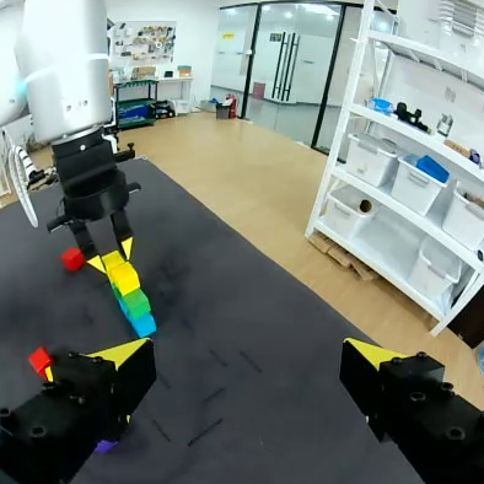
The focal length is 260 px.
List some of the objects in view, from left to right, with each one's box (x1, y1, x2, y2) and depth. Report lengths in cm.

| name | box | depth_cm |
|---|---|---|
| red block | [61, 247, 85, 271] | 39.8 |
| green block | [123, 289, 151, 318] | 32.8 |
| blue block | [130, 313, 156, 338] | 34.5 |
| white metal shelf | [314, 219, 448, 321] | 159.5 |
| white plastic bin | [324, 185, 377, 240] | 149.6 |
| white metal shelf | [333, 167, 484, 271] | 114.3 |
| white plastic bin | [346, 134, 397, 187] | 126.8 |
| white plastic bin | [391, 157, 446, 215] | 112.6 |
| white plastic bin | [409, 237, 462, 301] | 118.8 |

